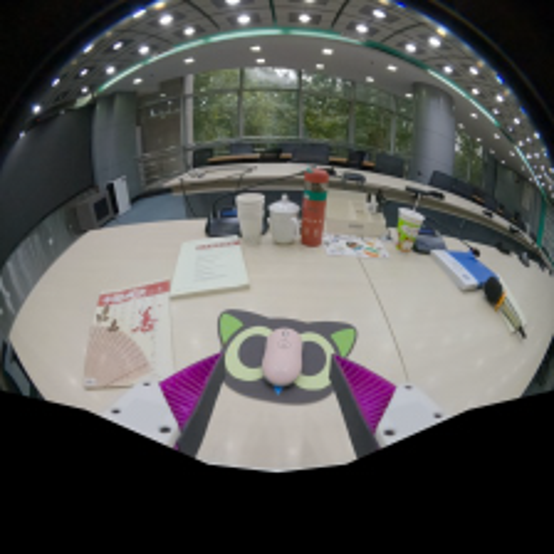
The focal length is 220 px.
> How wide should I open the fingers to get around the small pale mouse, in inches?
2.0 inches
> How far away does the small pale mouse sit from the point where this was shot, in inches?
11.1 inches
